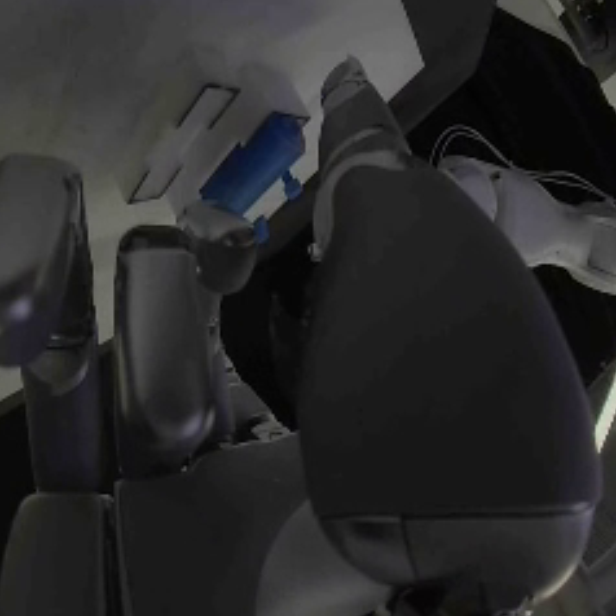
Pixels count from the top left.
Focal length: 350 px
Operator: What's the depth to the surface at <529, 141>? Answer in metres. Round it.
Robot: Somewhere near 1.01m.
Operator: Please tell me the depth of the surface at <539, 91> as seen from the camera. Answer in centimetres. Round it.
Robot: Roughly 100cm.
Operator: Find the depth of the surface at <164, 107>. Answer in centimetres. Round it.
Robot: Estimated at 10cm.
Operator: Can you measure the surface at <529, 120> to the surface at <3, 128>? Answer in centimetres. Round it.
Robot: ~137cm
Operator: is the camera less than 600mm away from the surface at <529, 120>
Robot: no
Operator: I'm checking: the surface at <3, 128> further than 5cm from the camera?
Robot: yes
